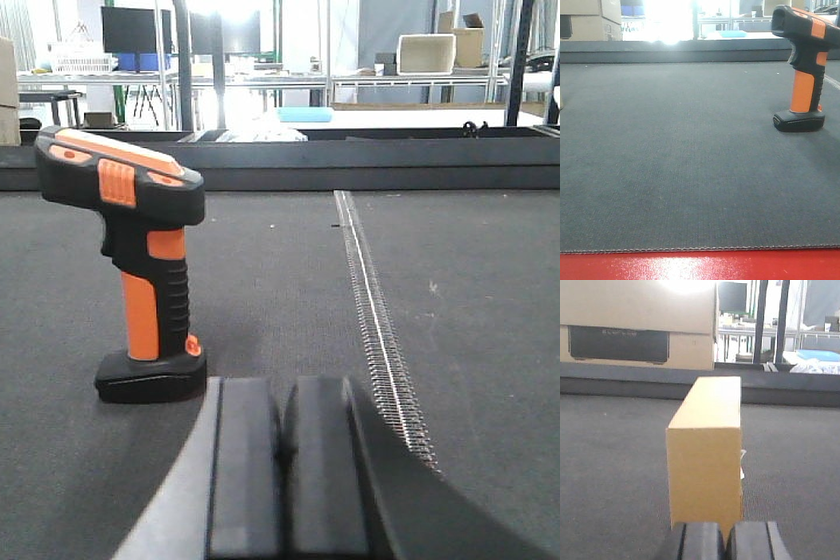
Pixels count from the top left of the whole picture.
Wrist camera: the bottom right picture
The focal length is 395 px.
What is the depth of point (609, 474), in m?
0.559
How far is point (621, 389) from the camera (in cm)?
99.6
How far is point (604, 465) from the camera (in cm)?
59.1
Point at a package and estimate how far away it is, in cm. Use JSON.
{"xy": [705, 453], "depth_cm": 30.0}
